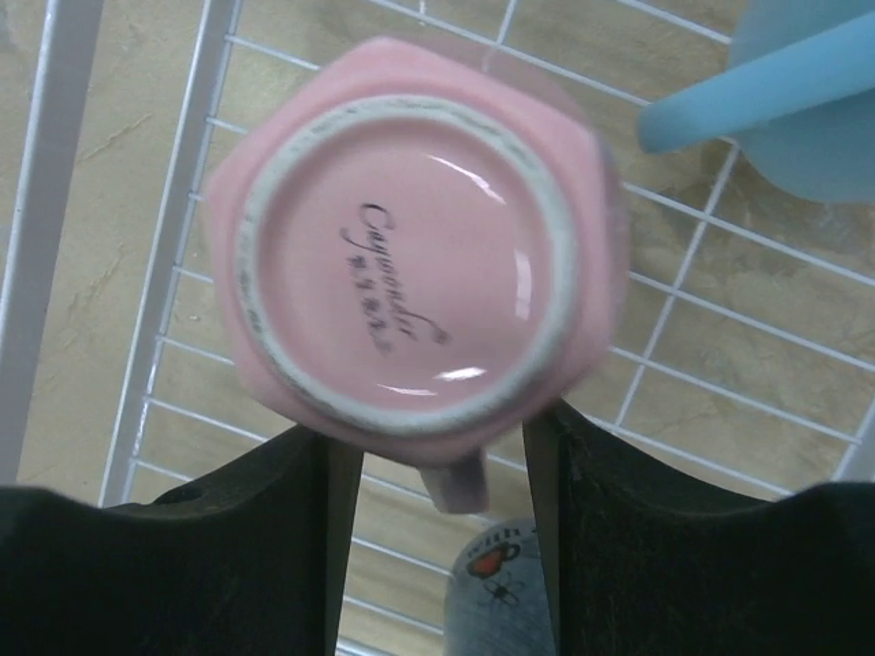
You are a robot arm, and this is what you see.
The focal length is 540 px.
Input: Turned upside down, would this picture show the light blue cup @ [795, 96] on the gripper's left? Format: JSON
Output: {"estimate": "yes"}
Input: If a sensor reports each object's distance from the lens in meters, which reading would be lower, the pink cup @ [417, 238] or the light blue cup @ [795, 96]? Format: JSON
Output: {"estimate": "the pink cup"}
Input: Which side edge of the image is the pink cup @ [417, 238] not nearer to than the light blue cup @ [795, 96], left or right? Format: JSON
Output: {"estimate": "right"}
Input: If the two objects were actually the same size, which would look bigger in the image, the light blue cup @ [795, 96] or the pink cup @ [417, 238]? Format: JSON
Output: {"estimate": "the pink cup"}
